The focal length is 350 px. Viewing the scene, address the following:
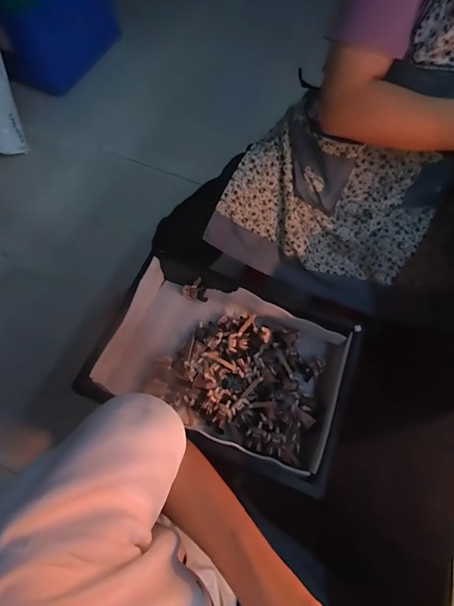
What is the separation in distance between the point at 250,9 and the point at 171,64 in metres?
0.589

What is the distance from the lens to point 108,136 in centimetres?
204.4

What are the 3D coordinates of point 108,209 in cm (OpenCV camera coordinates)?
(-48.0, -37.8, 143.3)

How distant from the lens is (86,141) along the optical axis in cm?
198.2

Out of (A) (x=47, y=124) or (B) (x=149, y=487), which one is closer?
(B) (x=149, y=487)

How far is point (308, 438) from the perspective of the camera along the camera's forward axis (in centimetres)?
62.6

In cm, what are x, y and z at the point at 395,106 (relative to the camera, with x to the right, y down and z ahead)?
(23.3, -27.1, 48.9)

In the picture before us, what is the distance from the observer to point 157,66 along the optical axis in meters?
2.041

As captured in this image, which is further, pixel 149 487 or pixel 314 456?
pixel 314 456

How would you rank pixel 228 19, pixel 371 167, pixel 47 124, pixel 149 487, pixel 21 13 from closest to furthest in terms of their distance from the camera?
1. pixel 149 487
2. pixel 371 167
3. pixel 21 13
4. pixel 47 124
5. pixel 228 19

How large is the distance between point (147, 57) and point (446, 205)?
2003 mm

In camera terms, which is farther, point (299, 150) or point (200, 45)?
point (200, 45)

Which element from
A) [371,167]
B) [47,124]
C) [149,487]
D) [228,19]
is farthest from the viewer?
[228,19]

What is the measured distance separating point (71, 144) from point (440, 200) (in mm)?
1909

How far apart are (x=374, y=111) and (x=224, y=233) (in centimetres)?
36.0

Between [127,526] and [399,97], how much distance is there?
57.6 cm

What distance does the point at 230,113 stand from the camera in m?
2.288

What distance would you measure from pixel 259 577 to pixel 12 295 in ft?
4.206

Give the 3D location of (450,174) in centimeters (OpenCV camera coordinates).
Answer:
(40.3, -23.3, 64.0)

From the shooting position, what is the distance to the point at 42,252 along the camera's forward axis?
4.281 feet

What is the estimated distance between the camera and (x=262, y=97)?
2268mm

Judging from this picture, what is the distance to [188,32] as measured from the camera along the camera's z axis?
202.3 centimetres

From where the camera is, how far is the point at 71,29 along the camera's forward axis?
1.715 metres
